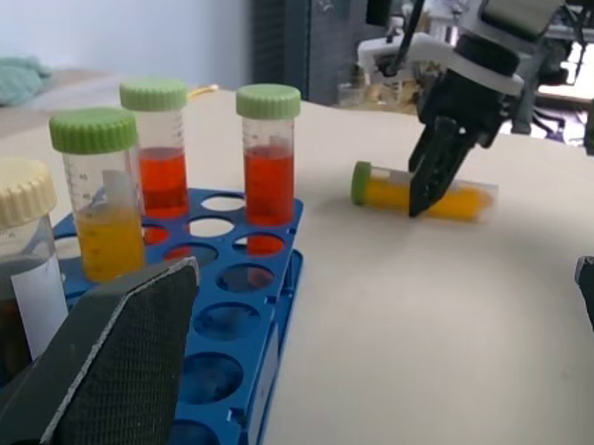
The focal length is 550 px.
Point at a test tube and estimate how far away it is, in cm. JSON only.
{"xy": [93, 139], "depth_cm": 22.3}
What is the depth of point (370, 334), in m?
0.301
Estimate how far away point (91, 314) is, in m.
0.070
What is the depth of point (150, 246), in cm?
28.9
